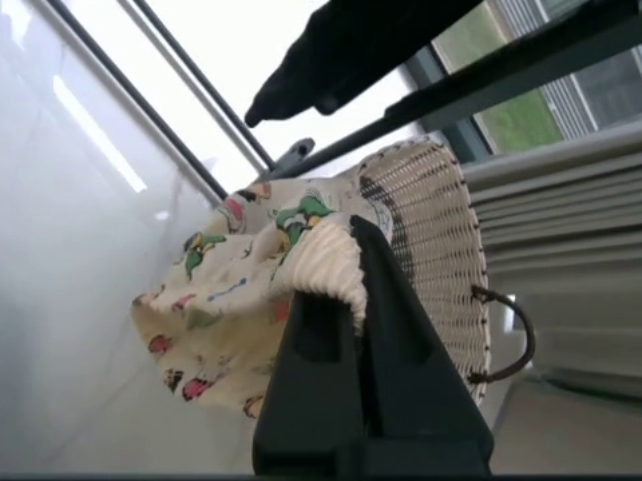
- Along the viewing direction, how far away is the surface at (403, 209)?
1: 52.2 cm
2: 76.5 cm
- 2: 76.5 cm
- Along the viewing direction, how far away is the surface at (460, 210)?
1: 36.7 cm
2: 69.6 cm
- 2: 69.6 cm
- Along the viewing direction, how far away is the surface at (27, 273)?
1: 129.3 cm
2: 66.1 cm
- 2: 66.1 cm
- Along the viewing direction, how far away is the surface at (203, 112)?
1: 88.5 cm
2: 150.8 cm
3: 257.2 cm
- 1: 88.5 cm
